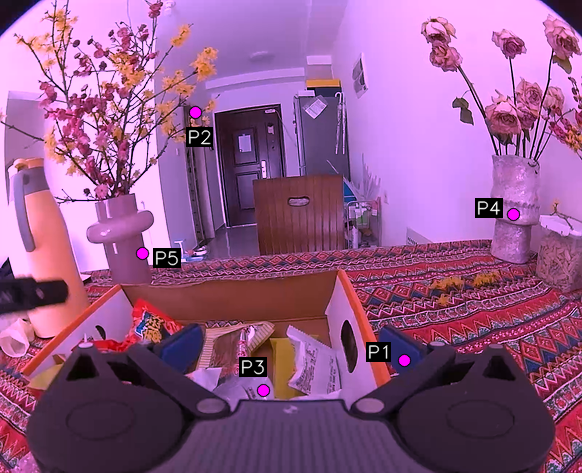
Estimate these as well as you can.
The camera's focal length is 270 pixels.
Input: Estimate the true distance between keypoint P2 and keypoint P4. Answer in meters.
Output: 4.146
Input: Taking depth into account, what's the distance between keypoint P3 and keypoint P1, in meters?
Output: 0.083
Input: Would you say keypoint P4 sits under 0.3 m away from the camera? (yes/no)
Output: No
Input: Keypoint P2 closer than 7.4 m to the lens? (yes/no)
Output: Yes
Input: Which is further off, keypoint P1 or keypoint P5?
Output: keypoint P5
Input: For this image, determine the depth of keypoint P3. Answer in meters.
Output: 0.142
